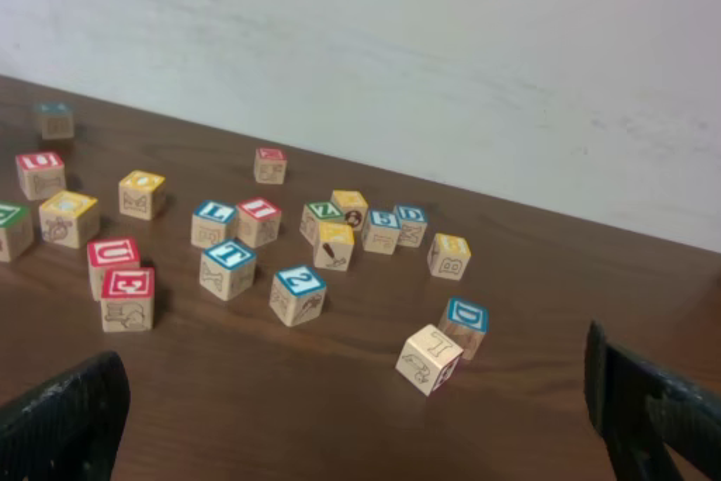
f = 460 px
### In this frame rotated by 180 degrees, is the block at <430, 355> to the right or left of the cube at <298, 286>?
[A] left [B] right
A

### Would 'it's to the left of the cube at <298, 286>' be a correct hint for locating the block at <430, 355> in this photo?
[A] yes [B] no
B

